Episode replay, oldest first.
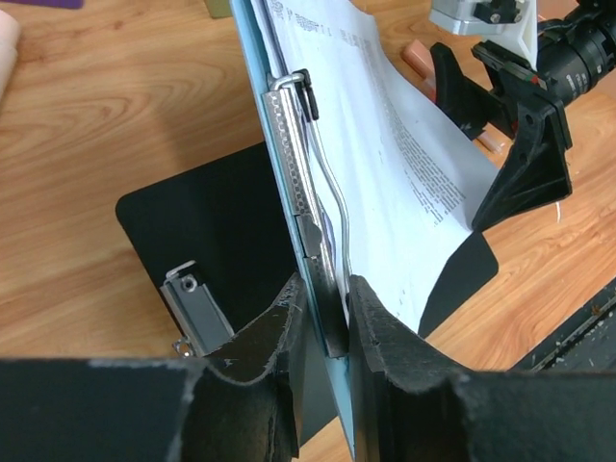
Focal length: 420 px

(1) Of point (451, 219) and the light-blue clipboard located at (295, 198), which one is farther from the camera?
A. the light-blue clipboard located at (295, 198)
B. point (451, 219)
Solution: B
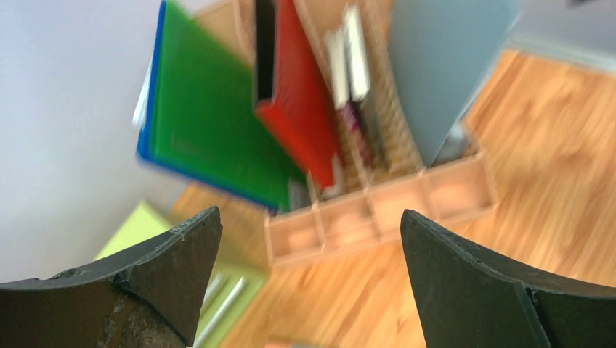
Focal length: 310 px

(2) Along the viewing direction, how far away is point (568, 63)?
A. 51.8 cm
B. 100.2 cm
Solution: A
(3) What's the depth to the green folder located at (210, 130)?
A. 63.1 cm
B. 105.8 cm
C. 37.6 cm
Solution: C
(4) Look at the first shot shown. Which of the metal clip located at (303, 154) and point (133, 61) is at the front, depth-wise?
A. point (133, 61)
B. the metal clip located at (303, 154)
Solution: B
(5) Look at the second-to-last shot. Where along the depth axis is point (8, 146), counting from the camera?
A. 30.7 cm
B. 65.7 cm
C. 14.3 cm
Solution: A
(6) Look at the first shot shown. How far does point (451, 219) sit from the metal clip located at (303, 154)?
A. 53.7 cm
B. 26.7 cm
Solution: B
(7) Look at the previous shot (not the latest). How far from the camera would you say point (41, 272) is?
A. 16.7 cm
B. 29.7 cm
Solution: B
